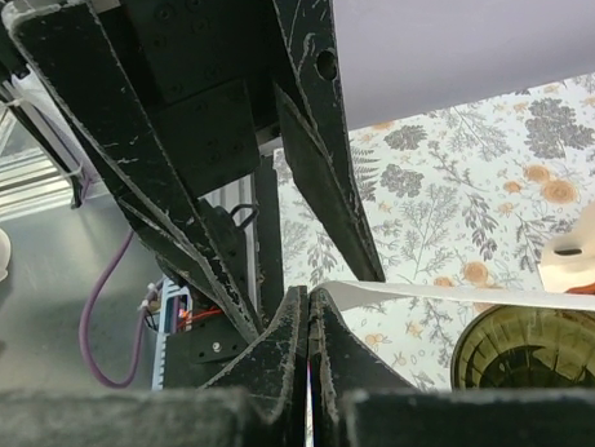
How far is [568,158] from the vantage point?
64.7 cm

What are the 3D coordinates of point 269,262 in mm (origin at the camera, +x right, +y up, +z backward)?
(-37, -52, -661)

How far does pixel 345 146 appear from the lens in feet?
0.56

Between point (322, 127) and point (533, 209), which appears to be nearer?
point (322, 127)

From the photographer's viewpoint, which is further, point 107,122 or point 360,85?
point 360,85

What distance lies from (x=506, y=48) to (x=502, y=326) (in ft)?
2.00

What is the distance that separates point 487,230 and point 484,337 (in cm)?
32.3

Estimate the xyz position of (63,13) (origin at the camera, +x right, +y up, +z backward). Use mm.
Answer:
(-58, 52, -129)

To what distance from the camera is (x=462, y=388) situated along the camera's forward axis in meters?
0.29

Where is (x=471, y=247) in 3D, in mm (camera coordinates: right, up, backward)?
(208, -28, -594)

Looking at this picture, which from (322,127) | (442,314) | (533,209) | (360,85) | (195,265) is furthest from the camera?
(360,85)

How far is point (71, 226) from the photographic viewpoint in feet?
2.65

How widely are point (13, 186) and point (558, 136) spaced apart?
906 mm

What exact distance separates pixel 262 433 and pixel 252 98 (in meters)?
0.17

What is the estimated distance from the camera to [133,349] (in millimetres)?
616

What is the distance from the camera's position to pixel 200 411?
3.3 cm

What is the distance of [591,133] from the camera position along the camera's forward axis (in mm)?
665

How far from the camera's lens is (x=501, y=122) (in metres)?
0.72

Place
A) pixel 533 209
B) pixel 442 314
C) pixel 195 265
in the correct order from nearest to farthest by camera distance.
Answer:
pixel 195 265, pixel 442 314, pixel 533 209

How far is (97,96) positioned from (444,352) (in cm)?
46.1

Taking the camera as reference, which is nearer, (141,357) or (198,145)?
(198,145)

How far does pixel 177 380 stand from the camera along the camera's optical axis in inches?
22.44

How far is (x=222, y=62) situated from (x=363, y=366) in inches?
4.81
